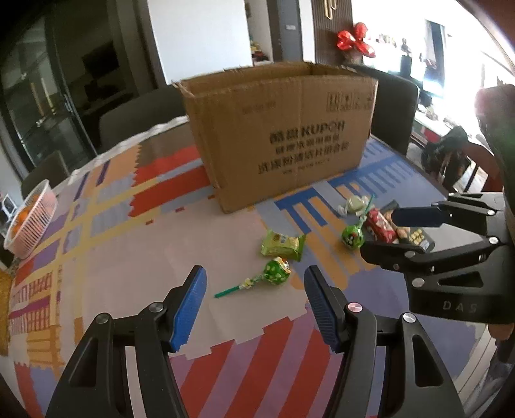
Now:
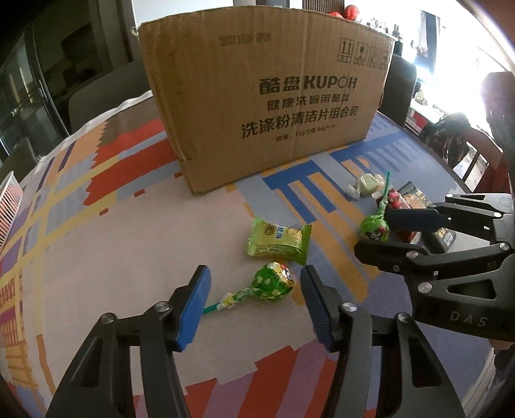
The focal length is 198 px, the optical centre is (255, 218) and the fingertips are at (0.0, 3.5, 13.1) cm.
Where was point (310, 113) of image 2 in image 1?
[308, 152]
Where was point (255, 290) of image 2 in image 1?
[265, 275]
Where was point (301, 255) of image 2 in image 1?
[297, 254]
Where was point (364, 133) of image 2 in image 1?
[357, 161]
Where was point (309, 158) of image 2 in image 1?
[310, 185]
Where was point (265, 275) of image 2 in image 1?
[271, 265]
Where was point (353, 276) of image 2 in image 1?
[336, 271]
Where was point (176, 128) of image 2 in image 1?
[214, 168]
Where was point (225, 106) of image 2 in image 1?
[247, 154]
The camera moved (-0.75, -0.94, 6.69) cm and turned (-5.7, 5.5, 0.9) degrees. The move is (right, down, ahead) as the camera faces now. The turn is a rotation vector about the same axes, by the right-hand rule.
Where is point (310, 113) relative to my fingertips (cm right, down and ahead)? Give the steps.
Same point in image 1: (308, 152)
Lens distortion: too large to triangulate
Estimated depth ≈ 15.2 cm
Right of the camera ≈ 4.9 cm
Down from the camera ≈ -9.3 cm
Offset = (right, down, depth) - fingertips = (4.9, -9.3, 15.2) - (0.0, 3.5, 13.1) = (4.9, -12.8, 2.1) cm
Between the fingers? no
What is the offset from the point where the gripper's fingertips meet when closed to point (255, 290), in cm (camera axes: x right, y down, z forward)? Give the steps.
Same point in image 1: (265, 275)
Lens distortion: small
With the camera's turn undone = (265, 275) rotated by (5.7, -5.5, -0.9) degrees = (247, 254)
Parallax in y = 254 - 290 = -36 px
Pixels from centre = 254 - 218 = 36 px
Depth = (focal length · move down - pixels from centre · move ahead) / parallax = (198 · (-0.94) - 36 · 6.69) / (-36) = (-186.12 - 240.84) / (-36) = -426.96 / (-36) = 11.9 cm
Right of the camera ≈ 0.0 cm
Down from the camera ≈ 4.5 cm
Offset = (right, down, depth) - fingertips = (0.0, 4.5, 11.9) - (0.0, 3.5, 13.1) = (0.0, 1.0, -1.2) cm
Between the fingers? yes
